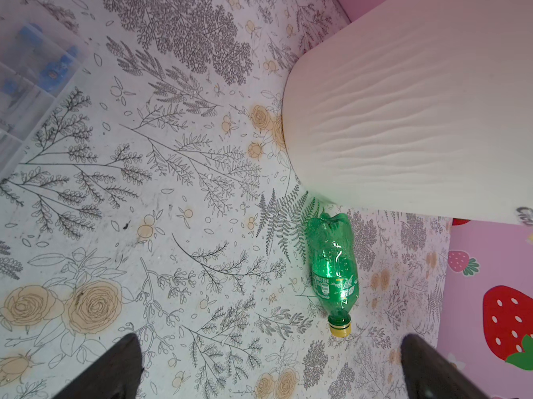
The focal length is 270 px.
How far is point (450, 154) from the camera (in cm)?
21.2
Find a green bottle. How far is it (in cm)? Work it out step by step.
Pixel: (328, 231)
Opposite edges: (311, 277), (357, 272)
Apparent span = sqrt((357 - 311)^2 + (277 - 272)^2) = 46 px
Physical span: about 6.0 cm
Depth = focal length * physical span / apparent span = 270 * 6.0 / 46 = 35.2 cm
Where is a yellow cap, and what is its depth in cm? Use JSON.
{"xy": [341, 332], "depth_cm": 37.4}
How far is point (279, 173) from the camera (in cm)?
34.6
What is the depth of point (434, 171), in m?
0.23
